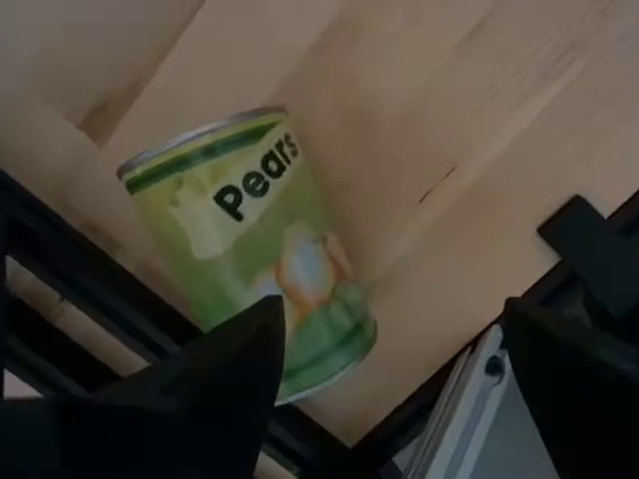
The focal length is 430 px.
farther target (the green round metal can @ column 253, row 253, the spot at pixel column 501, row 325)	the spot at pixel column 501, row 325
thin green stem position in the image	thin green stem not found
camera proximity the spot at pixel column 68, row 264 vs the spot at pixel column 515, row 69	the spot at pixel column 515, row 69
